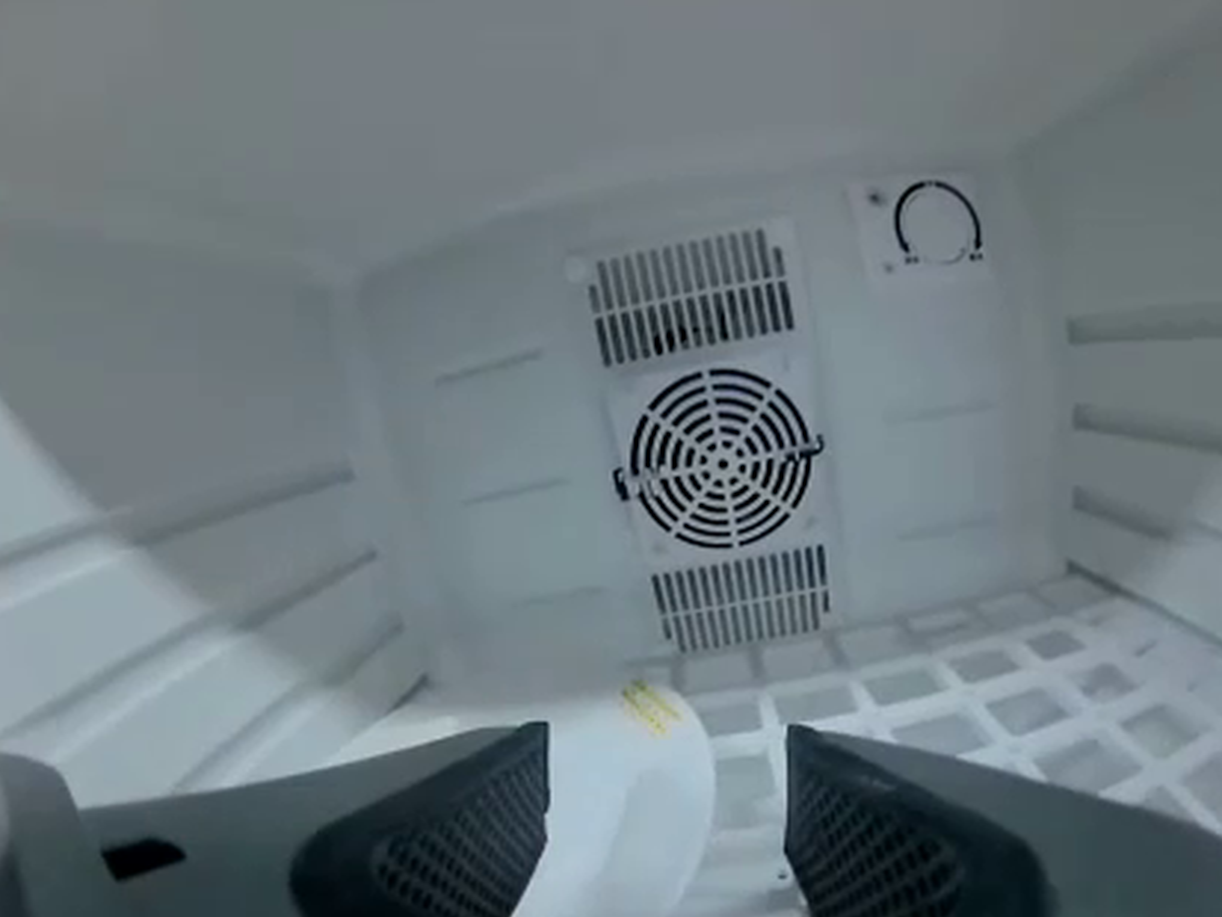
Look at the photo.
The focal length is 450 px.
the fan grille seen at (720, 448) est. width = 0.081 metres.
